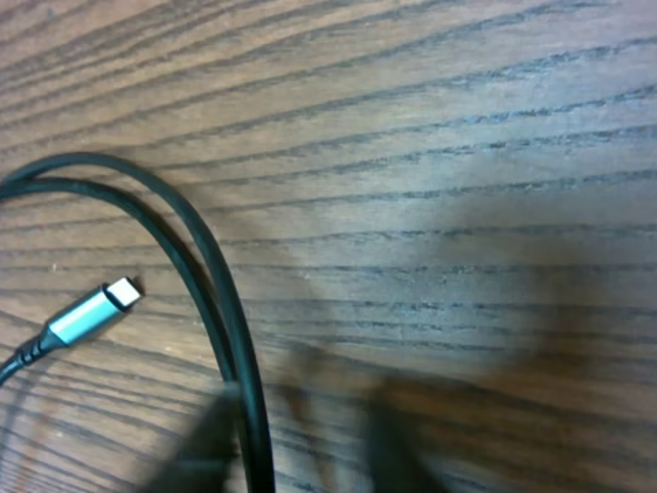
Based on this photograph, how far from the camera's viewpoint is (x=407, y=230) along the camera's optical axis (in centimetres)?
10.5

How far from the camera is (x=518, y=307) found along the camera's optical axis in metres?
0.10

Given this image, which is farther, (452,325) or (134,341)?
(134,341)

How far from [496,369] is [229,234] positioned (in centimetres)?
7.4

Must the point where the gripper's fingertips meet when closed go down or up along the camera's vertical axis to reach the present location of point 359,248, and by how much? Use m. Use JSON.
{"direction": "up", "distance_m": 0.034}

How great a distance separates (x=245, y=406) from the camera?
3.63 inches

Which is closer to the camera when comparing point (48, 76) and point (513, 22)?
point (513, 22)

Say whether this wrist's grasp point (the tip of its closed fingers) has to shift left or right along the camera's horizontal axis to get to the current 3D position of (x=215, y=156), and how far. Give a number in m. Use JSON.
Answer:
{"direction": "left", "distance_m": 0.027}

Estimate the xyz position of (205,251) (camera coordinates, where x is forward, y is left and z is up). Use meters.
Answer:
(0.118, 0.033, -0.001)

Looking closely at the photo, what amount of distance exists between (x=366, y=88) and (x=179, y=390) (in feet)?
0.32

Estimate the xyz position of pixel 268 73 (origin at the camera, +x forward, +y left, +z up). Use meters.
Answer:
(0.118, 0.016, 0.046)

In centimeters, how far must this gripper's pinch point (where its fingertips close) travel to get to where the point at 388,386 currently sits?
2.2

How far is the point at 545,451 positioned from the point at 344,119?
86mm

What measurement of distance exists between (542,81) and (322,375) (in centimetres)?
8.4

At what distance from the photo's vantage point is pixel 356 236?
0.358 ft

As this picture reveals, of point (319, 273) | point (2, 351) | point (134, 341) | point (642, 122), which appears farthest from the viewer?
point (2, 351)

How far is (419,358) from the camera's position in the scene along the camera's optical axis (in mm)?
104

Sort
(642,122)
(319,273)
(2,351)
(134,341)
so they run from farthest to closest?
(2,351) > (134,341) > (319,273) > (642,122)

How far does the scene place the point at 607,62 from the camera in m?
0.09

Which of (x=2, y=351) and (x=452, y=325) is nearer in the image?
(x=452, y=325)

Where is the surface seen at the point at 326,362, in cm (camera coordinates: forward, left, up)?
(11.2, 0.1, -2.9)

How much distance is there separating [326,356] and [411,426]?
25 mm

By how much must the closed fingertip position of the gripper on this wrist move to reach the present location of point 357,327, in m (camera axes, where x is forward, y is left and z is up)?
(0.014, -0.012, 0.015)

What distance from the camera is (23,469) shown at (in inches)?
5.93

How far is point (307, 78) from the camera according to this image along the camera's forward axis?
114 millimetres

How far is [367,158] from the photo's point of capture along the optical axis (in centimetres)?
10.8

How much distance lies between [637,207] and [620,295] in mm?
17
